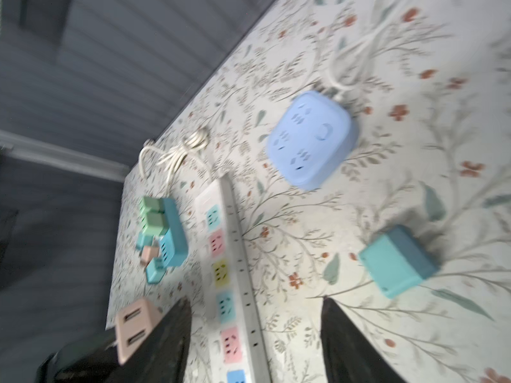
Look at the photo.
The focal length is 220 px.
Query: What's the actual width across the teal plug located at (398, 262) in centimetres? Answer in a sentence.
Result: That'd be about 4 cm.
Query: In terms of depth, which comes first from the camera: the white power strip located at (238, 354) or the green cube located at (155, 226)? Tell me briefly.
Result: The white power strip, I think.
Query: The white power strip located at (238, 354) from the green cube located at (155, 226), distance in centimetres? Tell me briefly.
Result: About 28 cm, straight-line.
